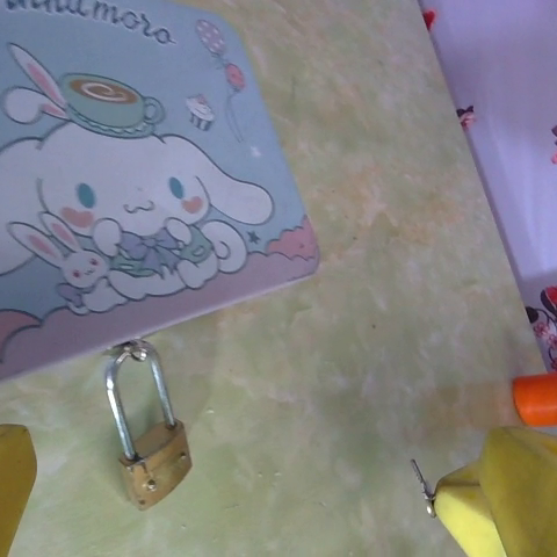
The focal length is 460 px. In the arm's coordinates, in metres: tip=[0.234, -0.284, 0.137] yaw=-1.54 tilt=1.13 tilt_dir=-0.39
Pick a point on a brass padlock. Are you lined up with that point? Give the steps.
Brass padlock: at (156, 461)
Where the gripper would land if lowered straight down: (52, 453)
Error right in the image ≈ 0.035 m
Error up in the image ≈ -0.001 m
Image right, in the arm's axes = (cos(yaw), sin(yaw)) = (cos(-1.54), sin(-1.54)) = (0.031, -1.000)
Image up, in the arm's axes = (-sin(yaw), cos(yaw)) = (1.000, 0.031)
Move = error right × image right + error up × image up = 0.035 × (0.031, -1.000) + (-0.001) × (1.000, 0.031) = (0.000, -0.035) m
Goal = tip + move = (0.234, -0.284) + (0.000, -0.035) = (0.234, -0.319) m
Length of the move = √(0.000² + (-0.035)²) = 0.035 m
Lined up (within 0.02 m)? 0.035 ≥ 0.02, so no
